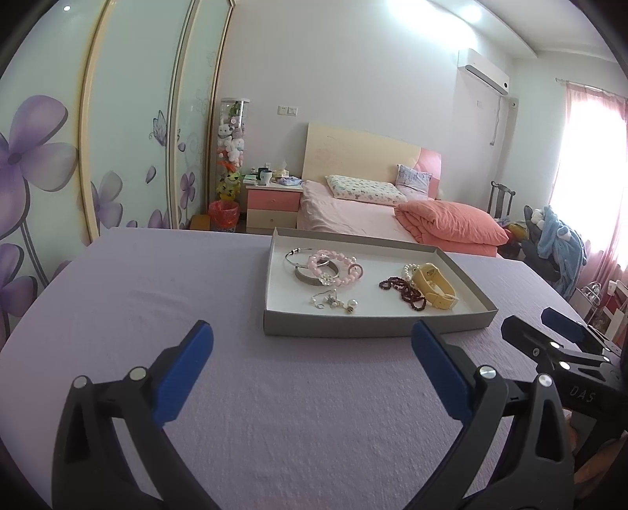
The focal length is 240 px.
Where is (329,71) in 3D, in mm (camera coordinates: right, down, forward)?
(150, -1703, 1744)

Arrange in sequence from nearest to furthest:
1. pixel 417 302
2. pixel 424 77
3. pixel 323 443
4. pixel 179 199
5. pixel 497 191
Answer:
pixel 323 443 < pixel 417 302 < pixel 179 199 < pixel 424 77 < pixel 497 191

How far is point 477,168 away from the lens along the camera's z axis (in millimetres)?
2415

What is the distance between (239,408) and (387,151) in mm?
2421

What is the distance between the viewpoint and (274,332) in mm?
237

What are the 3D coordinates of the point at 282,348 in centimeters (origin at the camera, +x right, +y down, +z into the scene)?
(-3.1, 9.4, 22.9)

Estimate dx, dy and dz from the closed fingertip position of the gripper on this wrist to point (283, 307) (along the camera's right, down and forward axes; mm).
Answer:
(-34, 27, 150)

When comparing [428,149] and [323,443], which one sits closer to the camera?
[323,443]

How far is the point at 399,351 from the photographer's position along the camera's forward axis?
243 mm

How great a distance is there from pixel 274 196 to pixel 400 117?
4.984 feet

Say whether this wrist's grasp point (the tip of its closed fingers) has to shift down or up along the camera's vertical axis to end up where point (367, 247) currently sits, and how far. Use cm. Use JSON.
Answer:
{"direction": "up", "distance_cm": 5.0}

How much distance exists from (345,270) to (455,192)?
286.6 cm

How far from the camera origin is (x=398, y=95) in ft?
6.29

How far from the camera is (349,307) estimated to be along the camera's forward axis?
290mm

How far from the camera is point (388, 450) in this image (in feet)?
0.46

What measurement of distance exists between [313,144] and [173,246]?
194.7 centimetres

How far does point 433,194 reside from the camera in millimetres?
2346

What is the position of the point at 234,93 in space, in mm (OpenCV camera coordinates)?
(-700, -1457, 1726)

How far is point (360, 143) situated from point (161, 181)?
5.684 ft

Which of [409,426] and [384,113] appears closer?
[409,426]

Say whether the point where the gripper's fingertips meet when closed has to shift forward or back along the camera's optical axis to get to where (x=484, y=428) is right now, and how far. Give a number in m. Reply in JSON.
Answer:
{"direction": "back", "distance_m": 0.091}

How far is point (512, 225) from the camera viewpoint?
1865 millimetres

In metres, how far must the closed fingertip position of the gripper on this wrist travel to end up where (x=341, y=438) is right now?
0.12

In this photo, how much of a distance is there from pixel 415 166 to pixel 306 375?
2528 millimetres

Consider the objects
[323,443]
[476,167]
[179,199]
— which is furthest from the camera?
[476,167]

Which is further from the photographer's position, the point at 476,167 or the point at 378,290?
the point at 476,167

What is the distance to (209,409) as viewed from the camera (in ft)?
0.51
